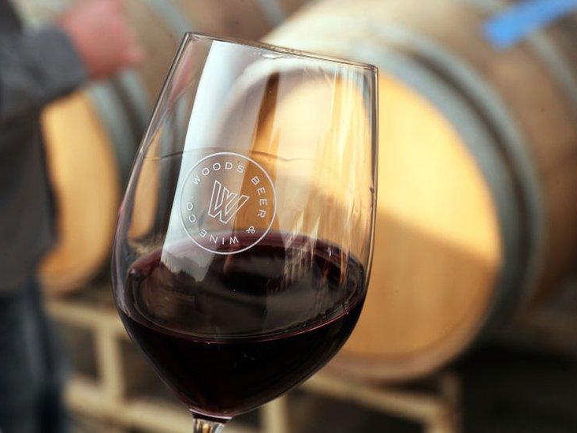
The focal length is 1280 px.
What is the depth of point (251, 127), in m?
0.423
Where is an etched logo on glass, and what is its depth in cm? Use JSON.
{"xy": [227, 203], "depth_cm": 42.1}
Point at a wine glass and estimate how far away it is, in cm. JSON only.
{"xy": [247, 222], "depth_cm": 42.2}
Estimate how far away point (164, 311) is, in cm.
43.7
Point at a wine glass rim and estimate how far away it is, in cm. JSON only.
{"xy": [281, 50], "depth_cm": 42.2}
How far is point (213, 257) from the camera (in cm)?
42.8
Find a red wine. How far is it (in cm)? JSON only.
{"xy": [242, 318], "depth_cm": 43.0}
